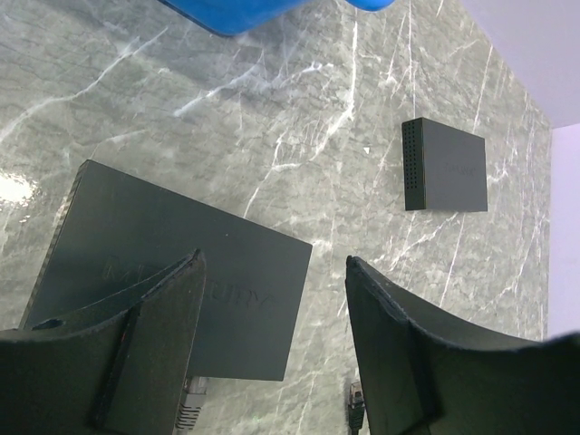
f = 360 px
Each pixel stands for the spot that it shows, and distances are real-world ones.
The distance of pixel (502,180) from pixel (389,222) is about 32.5 cm.
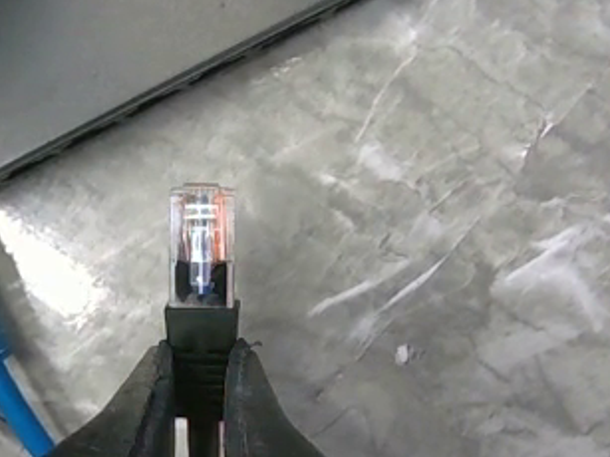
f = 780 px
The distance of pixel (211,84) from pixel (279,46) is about 1.7 cm.
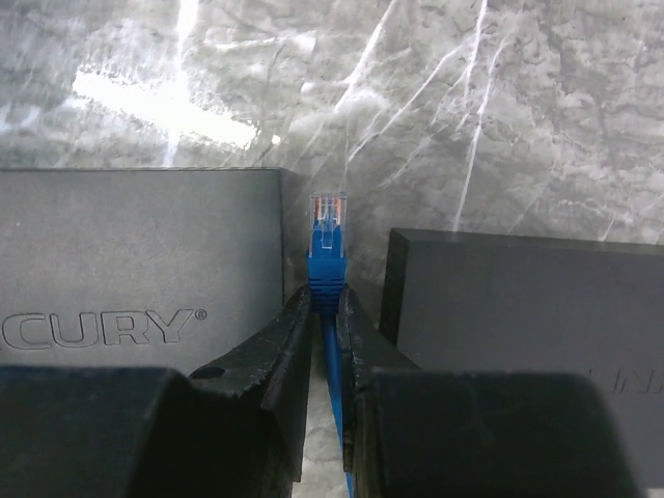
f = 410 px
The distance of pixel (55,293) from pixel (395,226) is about 11.6 cm.
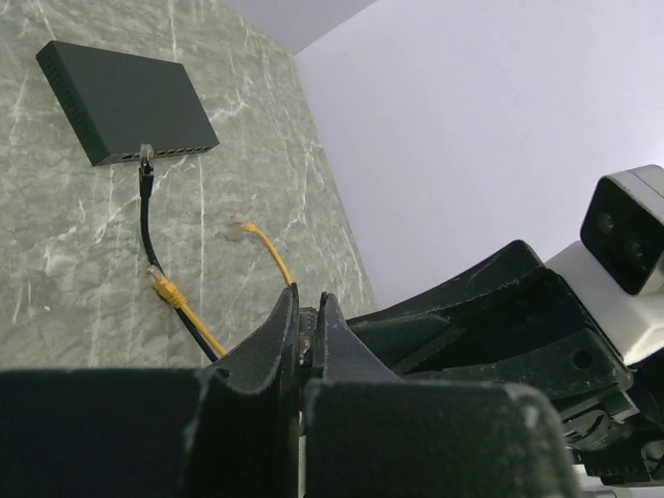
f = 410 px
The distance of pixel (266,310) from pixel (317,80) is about 56.7 cm.
